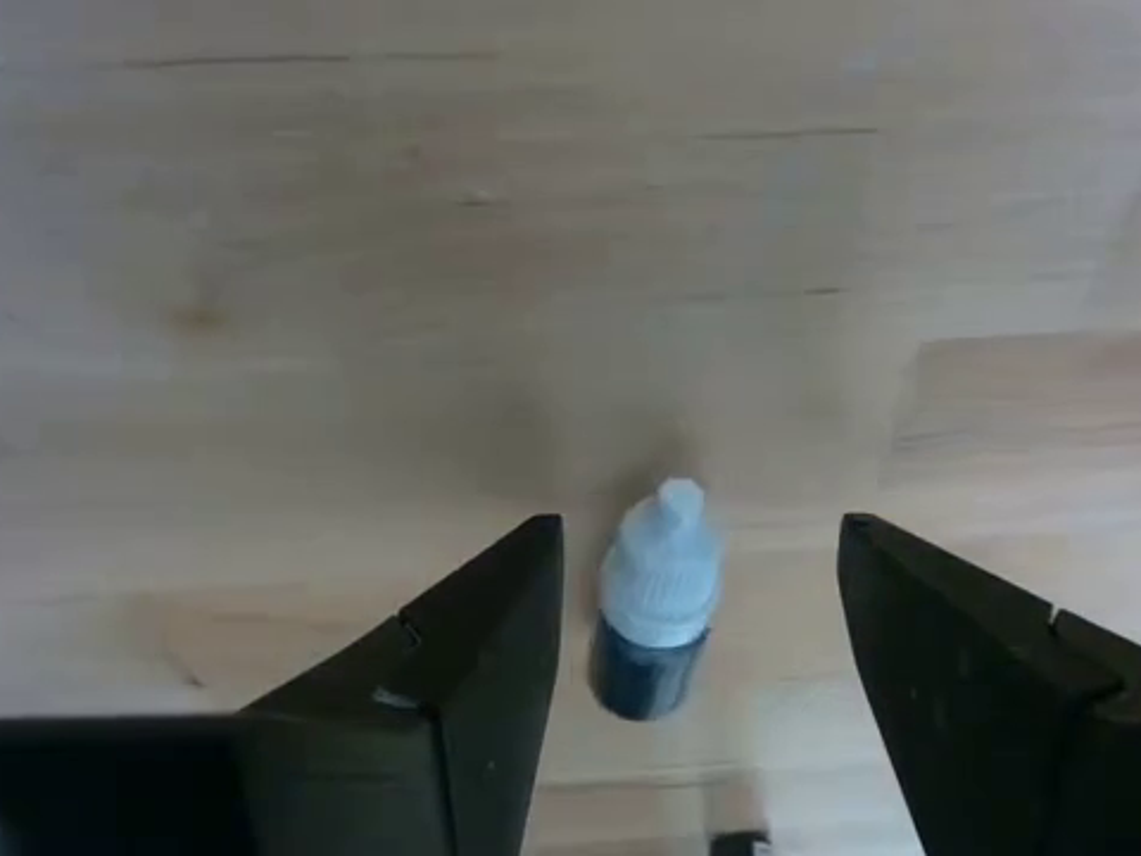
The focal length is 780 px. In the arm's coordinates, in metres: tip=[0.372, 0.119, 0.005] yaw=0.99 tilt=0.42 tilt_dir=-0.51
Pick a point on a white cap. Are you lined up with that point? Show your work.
White cap: at (657, 631)
Where the gripper would land: (718, 546)
Offset right in the picture ~ -0.009 m
Offset up in the picture ~ -0.012 m
Picture right, in the arm's axes = (cos(yaw), sin(yaw)) = (cos(0.99), sin(0.99)) = (0.549, 0.836)
Picture up, in the arm's axes = (-sin(yaw), cos(yaw)) = (-0.836, 0.549)
Move = offset right * picture right + offset up * picture up = -0.009 * (0.549, 0.836) + (-0.012) * (-0.836, 0.549) = (0.005, -0.014) m
Goal = tip + move = (0.372, 0.119) + (0.005, -0.014) = (0.377, 0.105) m
Distance to move = sqrt(0.005**2 + (-0.014)**2) = 0.015 m
Lined up (within 0.02 m)? 0.015 < 0.02, so yes
